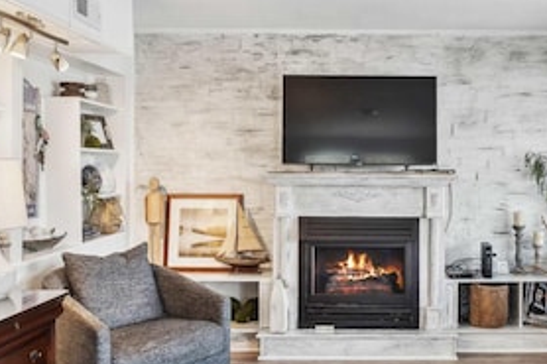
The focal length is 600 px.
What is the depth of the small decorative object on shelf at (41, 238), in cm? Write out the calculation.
Endpoints: (23, 237), (65, 237)
Actual size ≈ 23.3 cm
Apparent size = 65 - 23 = 42 px
Depth = focal length * actual size / apparent size = 600 * 23.3 / 42 = 332.9 cm
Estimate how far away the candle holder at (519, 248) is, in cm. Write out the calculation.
Endpoints: (518, 224), (518, 273)
Actual size ≈ 37.6 cm
Apparent size = 273 - 224 = 49 px
Depth = focal length * actual size / apparent size = 600 * 37.6 / 49 = 460.4 cm
